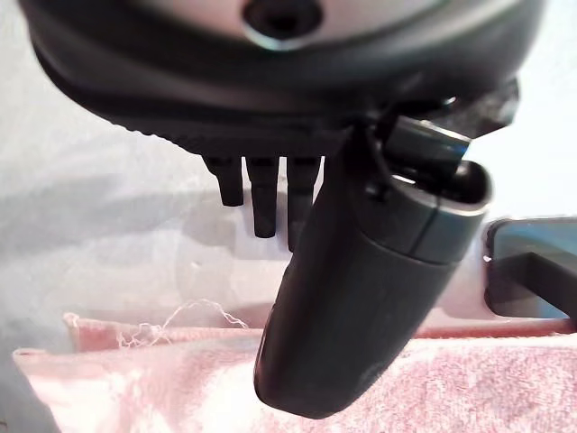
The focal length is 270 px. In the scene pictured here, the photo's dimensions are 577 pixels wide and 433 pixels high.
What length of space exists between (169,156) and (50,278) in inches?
7.15

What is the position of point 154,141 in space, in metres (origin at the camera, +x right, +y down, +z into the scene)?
(-0.109, -0.069, 0.221)

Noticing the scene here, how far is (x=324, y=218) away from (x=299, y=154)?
0.067ft

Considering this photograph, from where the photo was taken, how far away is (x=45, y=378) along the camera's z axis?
0.17m

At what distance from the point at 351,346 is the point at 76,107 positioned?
11.50 inches

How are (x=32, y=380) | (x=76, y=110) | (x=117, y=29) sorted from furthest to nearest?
(x=76, y=110), (x=32, y=380), (x=117, y=29)

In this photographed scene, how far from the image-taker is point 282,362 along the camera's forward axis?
0.07 m

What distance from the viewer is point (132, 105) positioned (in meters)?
0.06

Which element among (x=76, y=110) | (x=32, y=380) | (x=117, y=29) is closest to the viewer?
(x=117, y=29)

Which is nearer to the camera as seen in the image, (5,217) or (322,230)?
(322,230)

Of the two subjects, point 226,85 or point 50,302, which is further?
point 50,302

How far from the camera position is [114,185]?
237 millimetres

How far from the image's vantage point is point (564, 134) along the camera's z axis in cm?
16.2

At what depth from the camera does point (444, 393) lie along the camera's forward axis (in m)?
0.14

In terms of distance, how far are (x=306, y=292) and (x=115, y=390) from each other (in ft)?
0.60

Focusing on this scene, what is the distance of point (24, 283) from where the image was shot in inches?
10.88

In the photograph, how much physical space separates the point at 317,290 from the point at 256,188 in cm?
10.8

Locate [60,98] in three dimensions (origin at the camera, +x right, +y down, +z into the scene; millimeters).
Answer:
(-200, -112, 237)

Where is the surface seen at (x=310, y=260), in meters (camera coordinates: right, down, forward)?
(0.005, 0.008, 0.064)

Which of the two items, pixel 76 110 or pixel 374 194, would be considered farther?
pixel 76 110

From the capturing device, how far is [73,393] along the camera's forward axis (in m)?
0.18

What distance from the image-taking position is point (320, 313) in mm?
63
